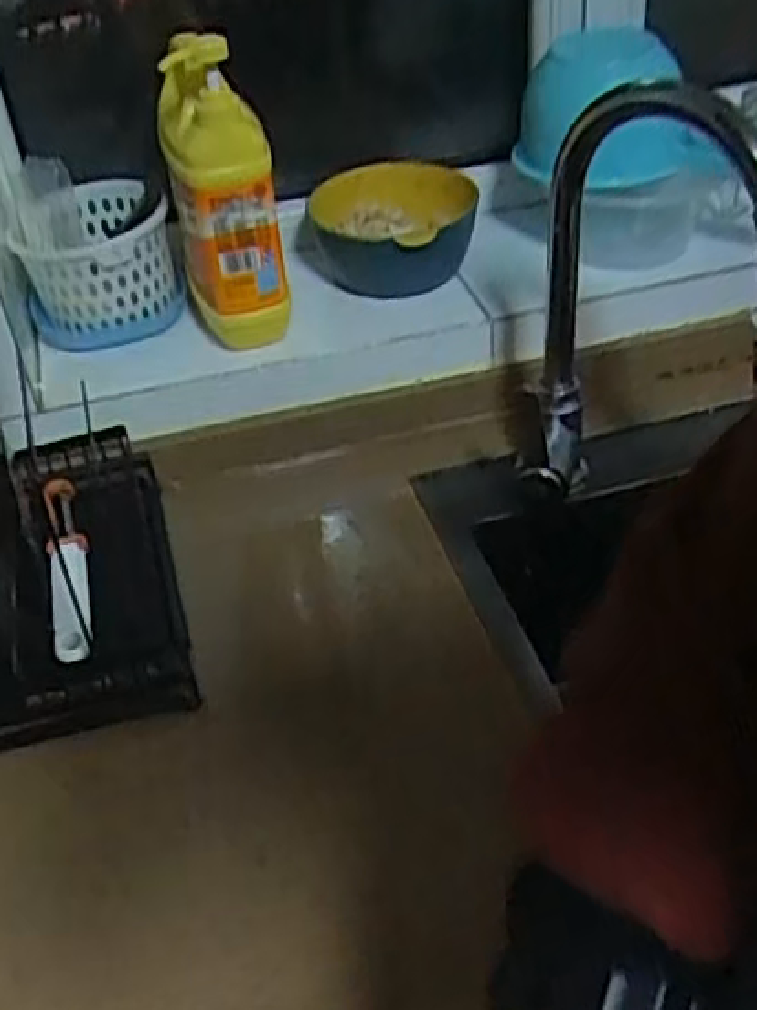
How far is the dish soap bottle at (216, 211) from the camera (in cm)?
84.0
